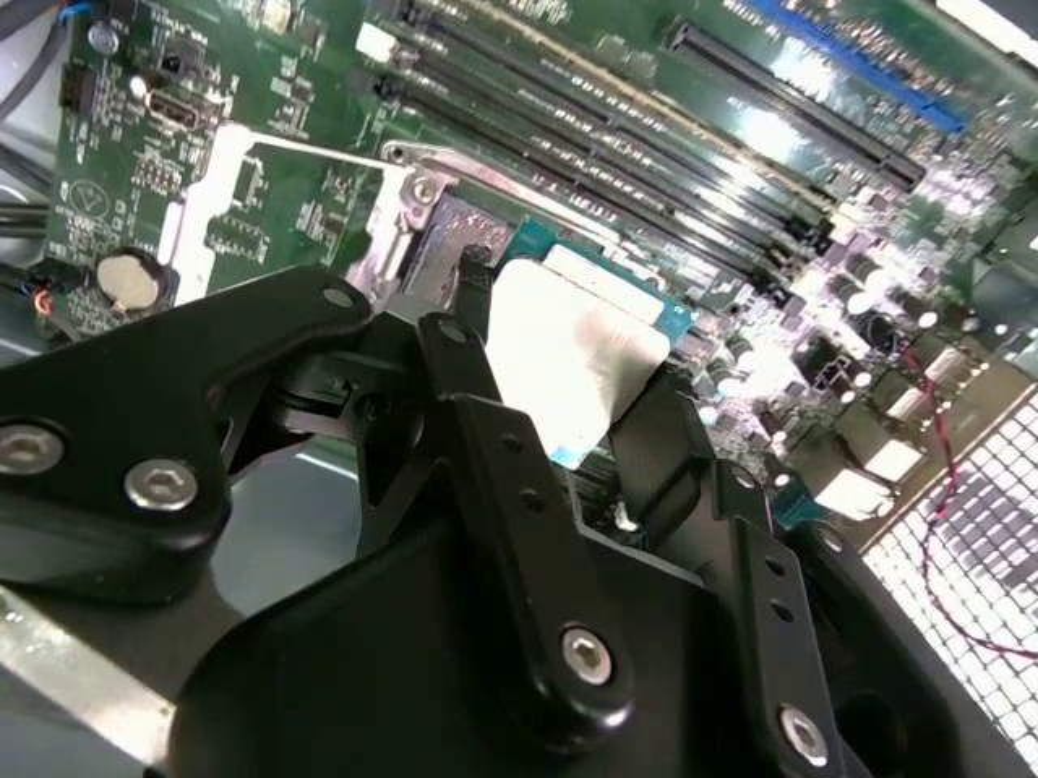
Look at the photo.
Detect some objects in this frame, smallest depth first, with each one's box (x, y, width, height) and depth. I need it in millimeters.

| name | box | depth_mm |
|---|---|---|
| green motherboard | [47, 0, 991, 366] | 198 |
| thin red wire | [903, 350, 135, 310] | 215 |

